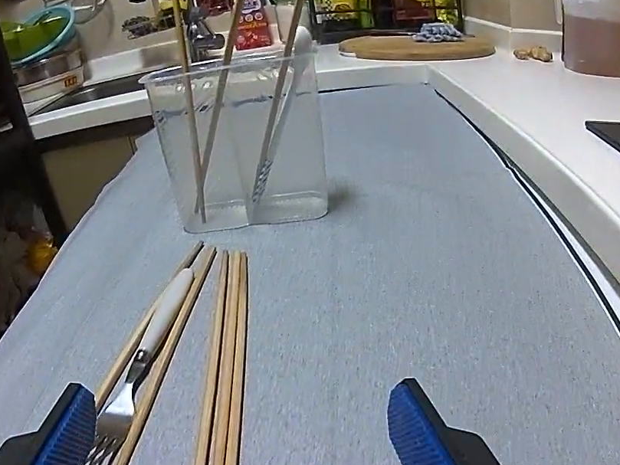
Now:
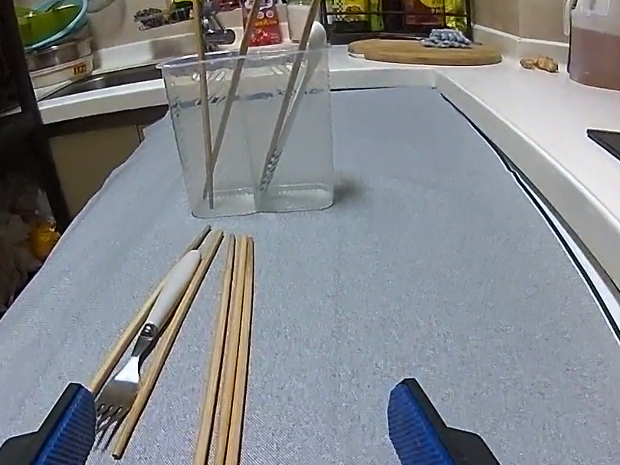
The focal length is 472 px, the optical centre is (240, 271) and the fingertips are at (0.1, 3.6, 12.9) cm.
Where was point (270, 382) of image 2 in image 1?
[266, 407]
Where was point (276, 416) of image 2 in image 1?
[273, 443]
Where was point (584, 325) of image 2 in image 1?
[588, 330]
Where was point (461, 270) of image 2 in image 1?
[459, 277]
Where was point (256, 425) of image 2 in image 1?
[253, 453]
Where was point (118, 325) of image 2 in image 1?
[111, 351]
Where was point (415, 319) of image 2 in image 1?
[413, 331]
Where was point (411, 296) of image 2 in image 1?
[408, 307]
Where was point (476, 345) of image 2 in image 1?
[476, 357]
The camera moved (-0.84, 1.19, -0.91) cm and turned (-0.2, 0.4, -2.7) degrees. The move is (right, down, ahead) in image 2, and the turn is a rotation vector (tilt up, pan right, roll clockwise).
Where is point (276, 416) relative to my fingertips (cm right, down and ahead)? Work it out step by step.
Match in image 1: (273, 443)
Lens distortion: too large to triangulate
Estimated depth ≈ 24.9 cm
Right of the camera ≈ 1.9 cm
Down from the camera ≈ 7.9 cm
From the fingertips = (right, down, depth) - fingertips = (1.9, 7.9, 24.9) - (0.1, 3.6, 12.9) = (1.8, 4.3, 12.0) cm
Between the fingers? no
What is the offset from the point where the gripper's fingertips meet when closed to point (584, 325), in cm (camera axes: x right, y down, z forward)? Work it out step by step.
Match in image 1: (588, 330)
Lens distortion: too large to triangulate
Estimated depth ≈ 25.8 cm
Right of the camera ≈ 23.5 cm
Down from the camera ≈ 3.7 cm
From the fingertips = (right, down, depth) - fingertips = (23.5, 3.7, 25.8) - (0.1, 3.6, 12.9) = (23.4, 0.1, 12.9) cm
Between the fingers? no
